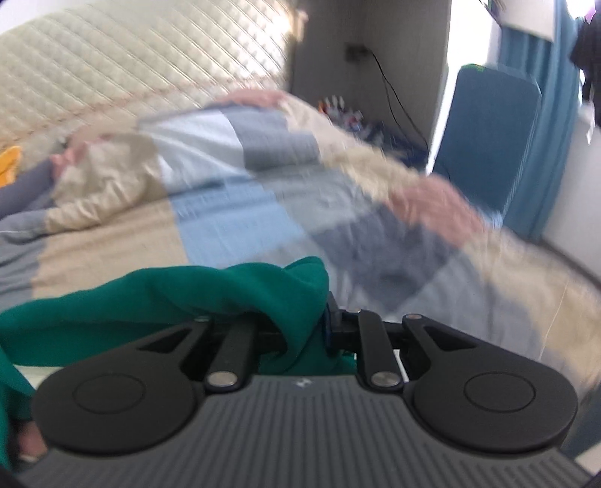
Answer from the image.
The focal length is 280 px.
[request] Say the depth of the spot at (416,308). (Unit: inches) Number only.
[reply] 10.3
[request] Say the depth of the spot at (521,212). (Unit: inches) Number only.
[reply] 51.7
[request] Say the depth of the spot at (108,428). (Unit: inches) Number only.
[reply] 1.3
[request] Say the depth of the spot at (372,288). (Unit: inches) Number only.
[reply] 11.6
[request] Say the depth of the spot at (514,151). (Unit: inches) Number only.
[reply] 29.5
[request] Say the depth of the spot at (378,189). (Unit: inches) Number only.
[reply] 19.8
